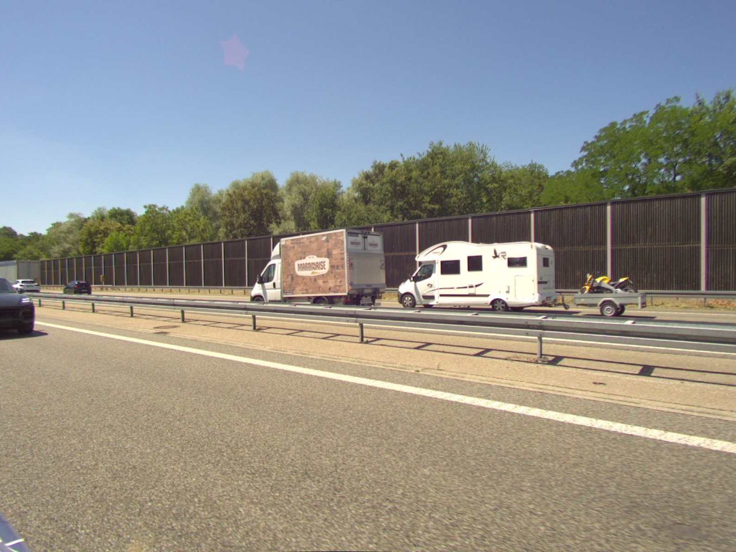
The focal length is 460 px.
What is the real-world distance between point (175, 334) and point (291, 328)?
3.25m

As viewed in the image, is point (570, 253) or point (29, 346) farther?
point (570, 253)

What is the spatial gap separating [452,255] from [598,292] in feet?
18.9

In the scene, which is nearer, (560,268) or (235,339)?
(235,339)

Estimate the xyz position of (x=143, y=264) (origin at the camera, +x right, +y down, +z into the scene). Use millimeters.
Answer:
(-29771, -1503, 59065)

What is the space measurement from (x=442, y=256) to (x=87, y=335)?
10583 millimetres

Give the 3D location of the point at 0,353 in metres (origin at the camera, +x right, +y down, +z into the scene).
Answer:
(-7.91, 1.62, 9.42)

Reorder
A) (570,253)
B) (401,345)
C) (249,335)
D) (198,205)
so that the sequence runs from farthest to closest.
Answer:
1. (198,205)
2. (570,253)
3. (249,335)
4. (401,345)

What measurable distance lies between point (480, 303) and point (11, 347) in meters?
15.6

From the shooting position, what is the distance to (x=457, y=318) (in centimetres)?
866

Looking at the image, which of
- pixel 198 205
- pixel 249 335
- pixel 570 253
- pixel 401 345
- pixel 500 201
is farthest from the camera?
pixel 198 205

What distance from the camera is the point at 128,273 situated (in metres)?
62.0

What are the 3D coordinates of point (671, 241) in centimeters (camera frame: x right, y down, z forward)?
(1507, -169, 2379)

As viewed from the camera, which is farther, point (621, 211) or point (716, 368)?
point (621, 211)

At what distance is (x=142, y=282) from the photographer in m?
59.1

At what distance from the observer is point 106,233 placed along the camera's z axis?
238 feet

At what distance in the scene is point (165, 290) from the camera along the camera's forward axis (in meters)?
51.0

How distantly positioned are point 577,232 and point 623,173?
7559mm

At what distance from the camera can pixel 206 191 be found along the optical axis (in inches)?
2927

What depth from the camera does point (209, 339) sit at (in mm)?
11473

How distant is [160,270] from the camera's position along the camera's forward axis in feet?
184

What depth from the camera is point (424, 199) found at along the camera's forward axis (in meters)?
46.4

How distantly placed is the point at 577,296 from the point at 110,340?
595 inches
